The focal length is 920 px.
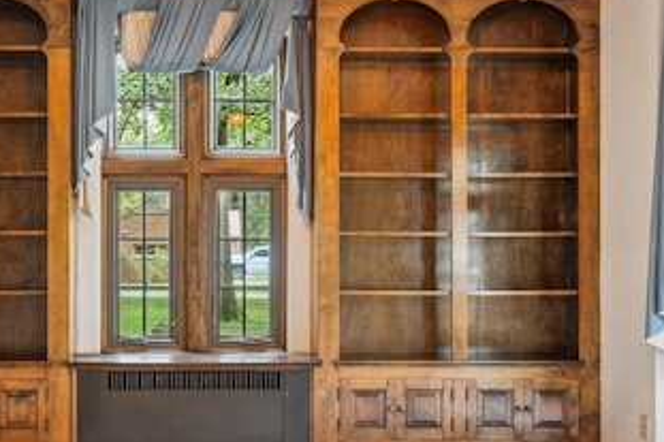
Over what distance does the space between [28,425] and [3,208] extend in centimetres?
135

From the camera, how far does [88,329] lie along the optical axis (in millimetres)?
5580

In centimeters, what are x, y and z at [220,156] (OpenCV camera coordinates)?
(-71, -41, 585)

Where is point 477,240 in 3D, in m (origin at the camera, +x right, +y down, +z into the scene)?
(0.89, 0.12, 5.89)

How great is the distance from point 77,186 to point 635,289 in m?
3.20

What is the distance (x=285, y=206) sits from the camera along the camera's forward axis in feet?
19.3

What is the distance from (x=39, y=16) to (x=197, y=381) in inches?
94.3

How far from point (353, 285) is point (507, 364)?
103 cm

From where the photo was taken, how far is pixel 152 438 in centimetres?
533

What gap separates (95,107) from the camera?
538 centimetres

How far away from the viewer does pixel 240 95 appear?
5.94 meters

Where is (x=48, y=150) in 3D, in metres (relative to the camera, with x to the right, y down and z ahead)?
(-1.70, -0.42, 5.35)

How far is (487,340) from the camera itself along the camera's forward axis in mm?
5923

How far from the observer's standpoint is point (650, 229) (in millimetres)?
5125

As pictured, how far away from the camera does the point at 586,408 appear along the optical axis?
5.67m

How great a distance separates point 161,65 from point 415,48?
61.8 inches

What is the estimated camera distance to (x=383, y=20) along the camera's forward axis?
232 inches

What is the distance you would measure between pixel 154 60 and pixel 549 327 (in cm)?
297
